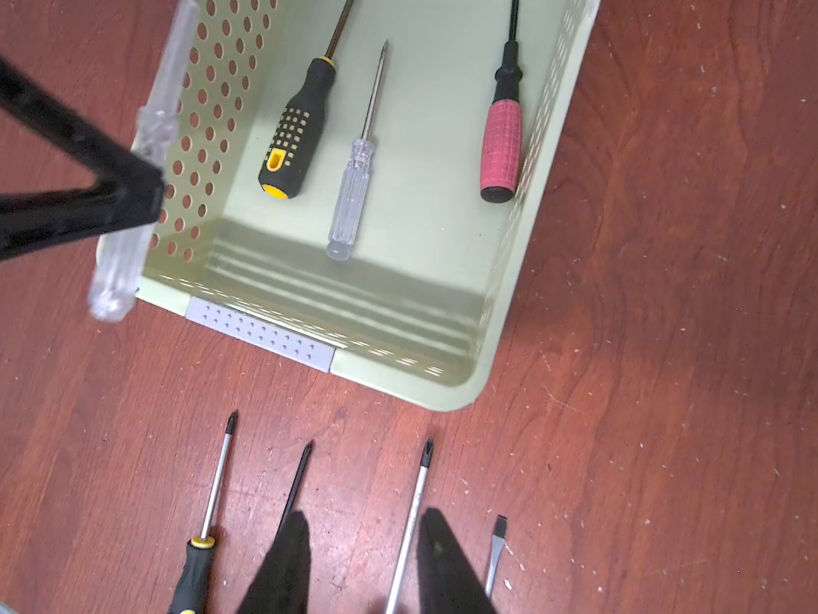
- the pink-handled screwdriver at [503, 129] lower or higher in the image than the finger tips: higher
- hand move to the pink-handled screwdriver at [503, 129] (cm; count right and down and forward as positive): [7, -6, 20]
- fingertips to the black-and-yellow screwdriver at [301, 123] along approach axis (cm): 23
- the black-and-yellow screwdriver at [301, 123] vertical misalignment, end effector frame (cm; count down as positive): -6
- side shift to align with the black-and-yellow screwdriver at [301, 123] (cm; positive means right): -5
